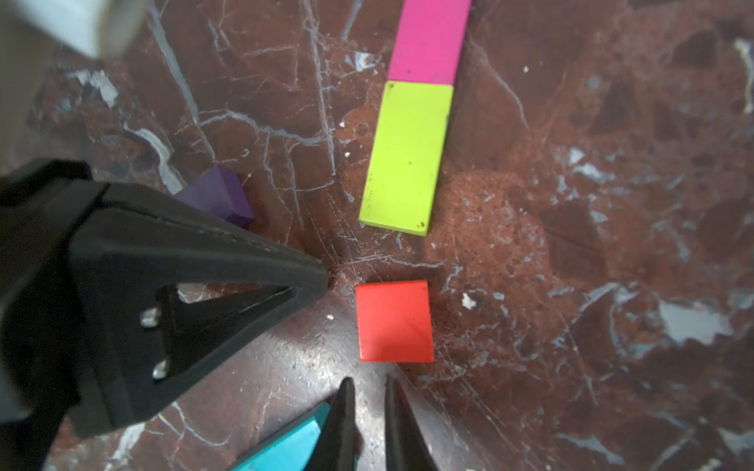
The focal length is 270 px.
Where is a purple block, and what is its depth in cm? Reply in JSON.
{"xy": [213, 193], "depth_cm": 13.4}
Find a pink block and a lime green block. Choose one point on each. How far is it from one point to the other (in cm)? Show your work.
Pink block: at (433, 20), depth ~ 11.5 cm
Lime green block: at (407, 152), depth ~ 11.3 cm
Difference in the image plane ~ 5.6 cm
Depth difference = 11.5 - 11.3 = 0.2 cm
Total distance = sqrt(difference in the image plane**2 + depth difference**2) = sqrt(5.6**2 + 0.2**2) = 5.6 cm
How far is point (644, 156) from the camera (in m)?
0.106
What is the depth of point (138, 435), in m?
0.151
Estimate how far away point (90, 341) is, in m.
0.070
